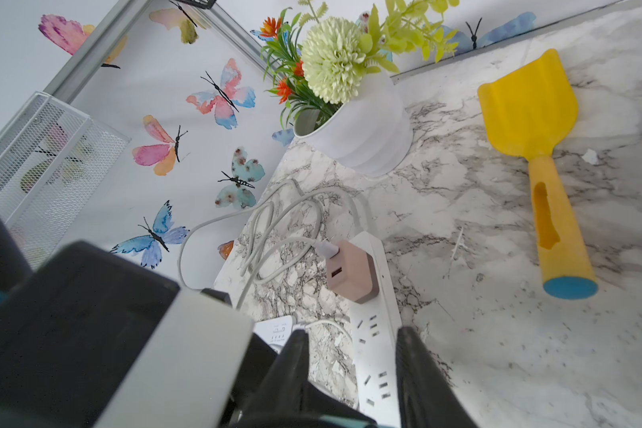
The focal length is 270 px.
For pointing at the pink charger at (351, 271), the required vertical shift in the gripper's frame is down.
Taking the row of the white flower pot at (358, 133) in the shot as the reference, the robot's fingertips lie below it.
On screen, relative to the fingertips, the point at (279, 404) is lower.
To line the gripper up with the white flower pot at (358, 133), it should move 1.2 cm right and 1.1 cm up.
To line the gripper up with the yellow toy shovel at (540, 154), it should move 15.8 cm right and 1.6 cm up.
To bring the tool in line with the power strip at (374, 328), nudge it right.
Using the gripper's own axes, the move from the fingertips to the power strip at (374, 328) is 2.4 cm right, 11.4 cm down and 9.7 cm forward.
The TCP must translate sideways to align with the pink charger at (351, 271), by 0.5 cm right.
